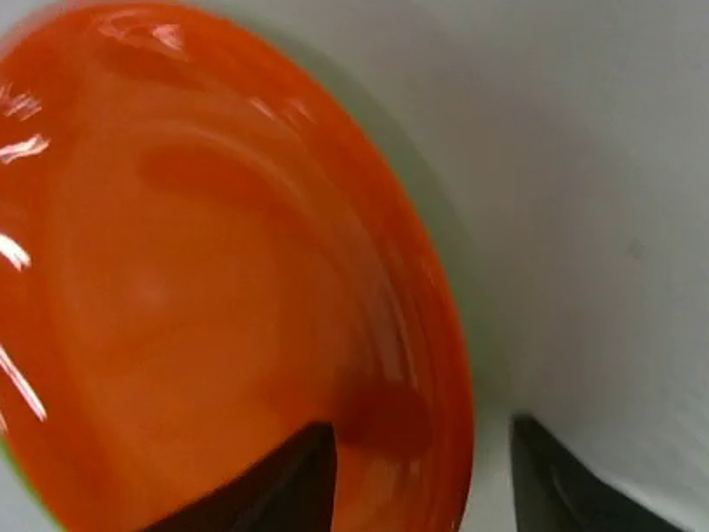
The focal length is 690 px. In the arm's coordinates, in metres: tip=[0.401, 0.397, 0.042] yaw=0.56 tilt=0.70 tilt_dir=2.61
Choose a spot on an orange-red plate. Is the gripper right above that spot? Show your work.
Orange-red plate: pixel (185, 303)
Spot straight below the gripper: (424, 431)
Offset right in the picture ~ -0.063 m
Offset up in the picture ~ 0.023 m
Picture right, in the arm's axes = (cos(yaw), sin(yaw)) = (cos(0.56), sin(0.56)) = (0.847, 0.531)
Picture up, in the arm's axes = (-sin(yaw), cos(yaw)) = (-0.531, 0.847)
Move = offset right * picture right + offset up * picture up = -0.063 * (0.847, 0.531) + 0.023 * (-0.531, 0.847) = (-0.066, -0.014) m
New position = tip + move = (0.401, 0.397) + (-0.066, -0.014) = (0.335, 0.383) m
Length of the move = sqrt((-0.066)**2 + (-0.014)**2) = 0.067 m
Lined up (within 0.02 m)? 0.067 >= 0.02, so no
